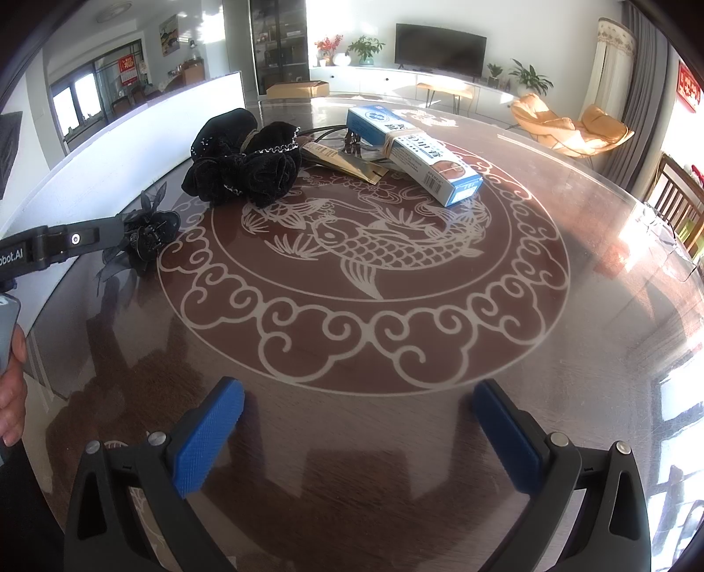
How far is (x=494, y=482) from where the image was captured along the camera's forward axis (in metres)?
0.087

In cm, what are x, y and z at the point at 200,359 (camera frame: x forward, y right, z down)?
(12.0, -8.1, 2.9)

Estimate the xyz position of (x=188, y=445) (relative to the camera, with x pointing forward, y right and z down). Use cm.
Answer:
(6.1, -5.1, 4.3)

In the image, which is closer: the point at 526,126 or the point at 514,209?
the point at 514,209

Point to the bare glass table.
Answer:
(593, 286)

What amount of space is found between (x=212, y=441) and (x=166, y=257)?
153mm

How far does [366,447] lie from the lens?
0.100 meters

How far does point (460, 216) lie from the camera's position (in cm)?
18.9

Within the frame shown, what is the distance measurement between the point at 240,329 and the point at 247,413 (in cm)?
4.5

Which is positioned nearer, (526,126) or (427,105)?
(526,126)

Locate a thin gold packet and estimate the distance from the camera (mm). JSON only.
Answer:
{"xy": [348, 164], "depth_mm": 219}

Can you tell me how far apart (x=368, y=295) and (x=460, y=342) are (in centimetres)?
5.4

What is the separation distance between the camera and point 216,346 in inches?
4.92

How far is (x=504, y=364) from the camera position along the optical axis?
0.393 ft

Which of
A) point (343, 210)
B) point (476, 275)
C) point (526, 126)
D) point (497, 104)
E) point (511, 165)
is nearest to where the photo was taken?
point (476, 275)

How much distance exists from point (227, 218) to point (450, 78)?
272.6 cm

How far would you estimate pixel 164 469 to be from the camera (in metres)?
0.049

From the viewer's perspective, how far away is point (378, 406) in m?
0.110

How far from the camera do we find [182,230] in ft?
0.601
